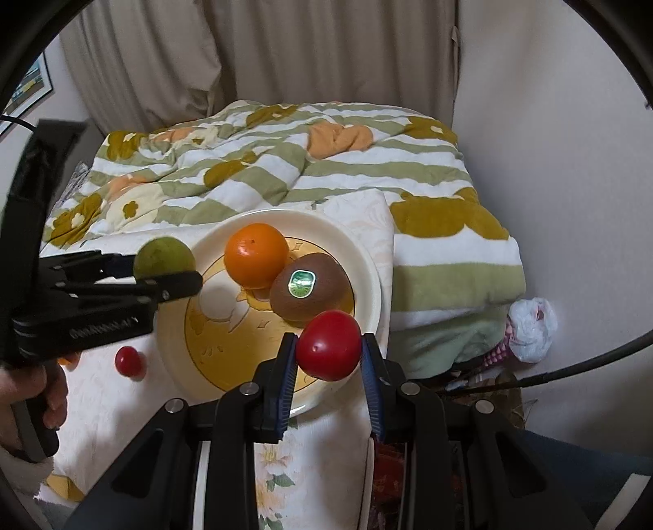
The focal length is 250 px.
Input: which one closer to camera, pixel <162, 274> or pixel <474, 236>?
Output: Pixel <162, 274> is closest.
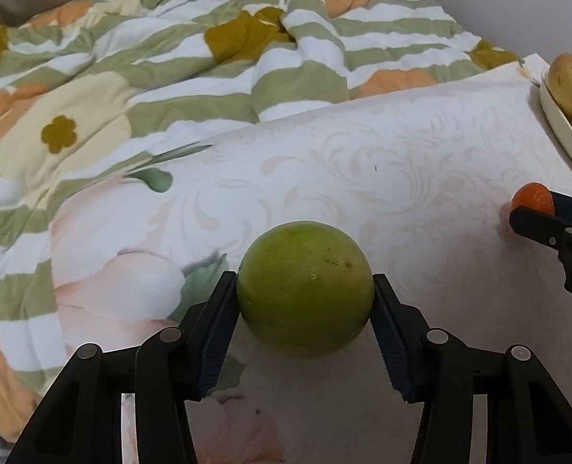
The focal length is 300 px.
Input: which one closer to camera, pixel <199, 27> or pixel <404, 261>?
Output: Pixel <404, 261> is closest.
